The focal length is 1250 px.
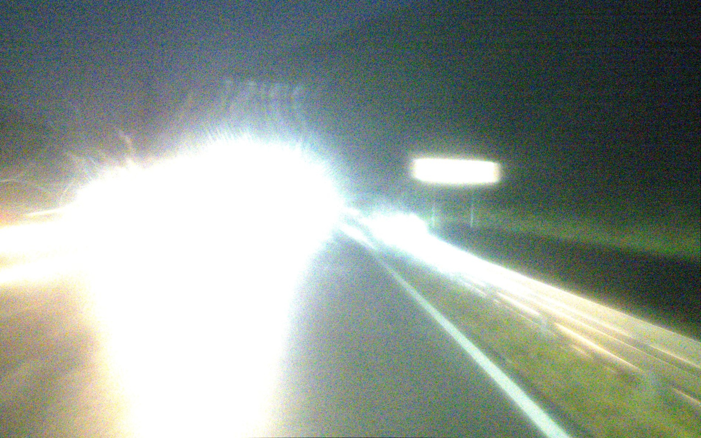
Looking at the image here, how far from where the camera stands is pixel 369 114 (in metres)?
33.4

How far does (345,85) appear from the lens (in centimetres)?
3340

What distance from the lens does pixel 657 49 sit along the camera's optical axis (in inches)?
989

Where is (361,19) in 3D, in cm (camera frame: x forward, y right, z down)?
(3309, 36, -511)

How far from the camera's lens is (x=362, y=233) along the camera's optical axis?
3346cm

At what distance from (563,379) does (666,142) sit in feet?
44.6

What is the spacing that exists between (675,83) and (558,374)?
16.2 m

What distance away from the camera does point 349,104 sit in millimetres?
33464

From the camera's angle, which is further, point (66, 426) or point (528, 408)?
point (528, 408)

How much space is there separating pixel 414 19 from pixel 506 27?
95.6 inches

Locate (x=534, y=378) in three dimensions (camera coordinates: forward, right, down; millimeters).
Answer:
(10215, 1521, 1328)

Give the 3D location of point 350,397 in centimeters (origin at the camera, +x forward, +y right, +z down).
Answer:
(940, 2, 137)

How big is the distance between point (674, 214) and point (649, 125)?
4.47m

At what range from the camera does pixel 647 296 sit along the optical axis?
592 inches

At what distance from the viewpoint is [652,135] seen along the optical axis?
25.4m

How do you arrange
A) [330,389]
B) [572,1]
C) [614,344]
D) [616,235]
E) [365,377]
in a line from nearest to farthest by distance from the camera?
[614,344] → [330,389] → [365,377] → [616,235] → [572,1]

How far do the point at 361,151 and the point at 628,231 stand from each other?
13.7 metres

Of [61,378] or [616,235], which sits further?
[616,235]

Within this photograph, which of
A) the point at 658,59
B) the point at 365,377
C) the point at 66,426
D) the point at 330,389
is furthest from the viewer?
the point at 658,59

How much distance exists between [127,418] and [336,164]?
82.3 ft

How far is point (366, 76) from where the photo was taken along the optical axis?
3334 cm

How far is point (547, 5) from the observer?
32747mm
